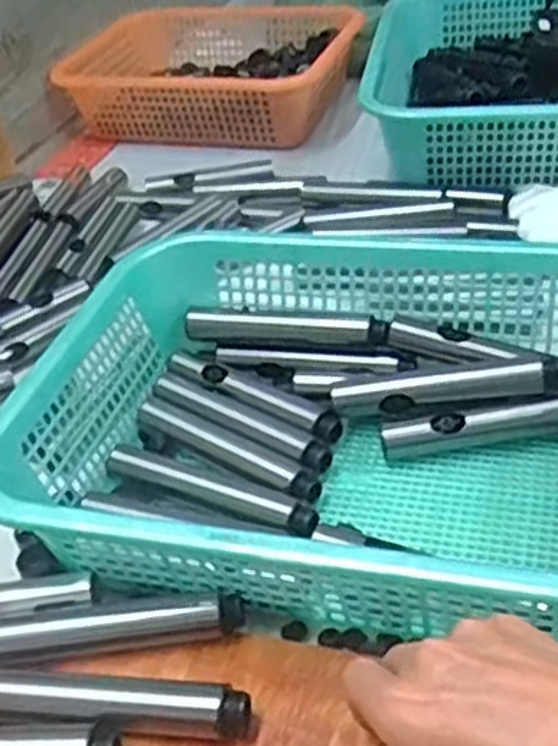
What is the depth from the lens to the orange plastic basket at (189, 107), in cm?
112.1
